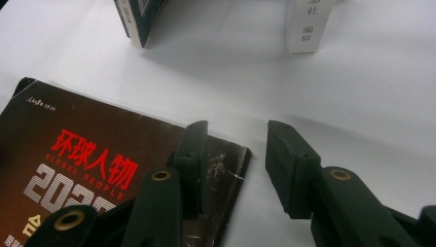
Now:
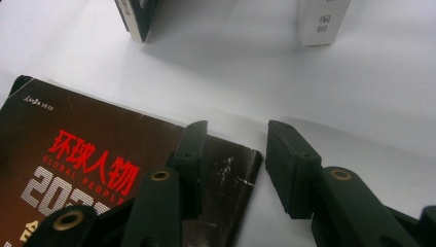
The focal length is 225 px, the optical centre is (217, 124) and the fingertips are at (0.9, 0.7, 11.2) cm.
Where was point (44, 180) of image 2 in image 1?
[46, 177]
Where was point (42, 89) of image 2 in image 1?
[45, 90]
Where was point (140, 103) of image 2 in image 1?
[139, 104]
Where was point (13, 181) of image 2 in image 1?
[16, 178]
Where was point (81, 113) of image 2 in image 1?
[83, 114]
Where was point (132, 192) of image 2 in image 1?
[132, 190]
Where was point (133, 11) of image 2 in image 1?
[134, 19]
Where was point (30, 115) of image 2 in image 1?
[32, 116]
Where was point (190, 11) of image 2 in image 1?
[188, 20]
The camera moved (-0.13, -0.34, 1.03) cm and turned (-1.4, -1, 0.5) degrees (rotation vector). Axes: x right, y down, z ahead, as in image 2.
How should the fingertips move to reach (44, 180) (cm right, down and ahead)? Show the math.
Same point in image 1: (46, 177)
Lens distortion: small
Corrected for the turn = (46, 177) rotated by (1.4, 1, -0.5) degrees = (53, 172)
Parallax in x = 53 − 44 = 9 px, too small to triangulate
Estimated depth ≈ 14.4 cm
Right of the camera ≈ -11.2 cm
Down from the camera ≈ 3.7 cm
Offset = (right, down, depth) − fingertips = (-11.2, 3.7, 14.4) − (0.9, 0.7, 11.2) = (-12.1, 3.0, 3.2) cm
Would the fingertips close on that exact spot? no
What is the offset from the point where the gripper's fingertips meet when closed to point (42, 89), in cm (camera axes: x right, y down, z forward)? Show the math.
Same point in image 1: (45, 90)
Lens distortion: small
Corrected for the turn = (45, 90) rotated by (1.4, 1, -0.5) degrees = (50, 86)
Parallax in x = 50 − 42 = 8 px, too small to triangulate
Estimated depth ≈ 17.9 cm
Right of the camera ≈ -14.1 cm
Down from the camera ≈ -2.8 cm
Offset = (right, down, depth) − fingertips = (-14.1, -2.8, 17.9) − (0.9, 0.7, 11.2) = (-15.0, -3.5, 6.7) cm
Would the fingertips close on that exact spot? no
